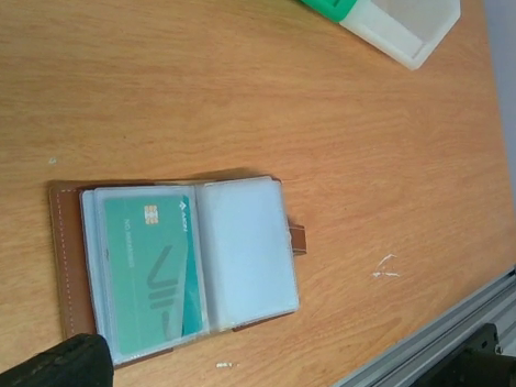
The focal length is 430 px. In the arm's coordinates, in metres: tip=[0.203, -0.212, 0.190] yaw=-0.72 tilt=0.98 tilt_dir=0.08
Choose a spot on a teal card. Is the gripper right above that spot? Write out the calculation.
Teal card: at (154, 283)
Where the gripper would land: (58, 315)
Error right in the picture ~ 0.046 m
Error up in the picture ~ 0.019 m
Picture right, in the arm's axes = (cos(yaw), sin(yaw)) = (cos(-0.72), sin(-0.72)) = (0.752, -0.659)
Picture up, in the arm's axes = (-sin(yaw), cos(yaw)) = (0.659, 0.752)
Move = error right * picture right + error up * picture up = 0.046 * (0.752, -0.659) + 0.019 * (0.659, 0.752) = (0.047, -0.016) m
Goal = tip + move = (0.203, -0.212) + (0.047, -0.016) = (0.250, -0.228) m
Distance to move = sqrt(0.047**2 + (-0.016)**2) = 0.050 m
Lined up (within 0.02 m)? 0.050 >= 0.02, so no
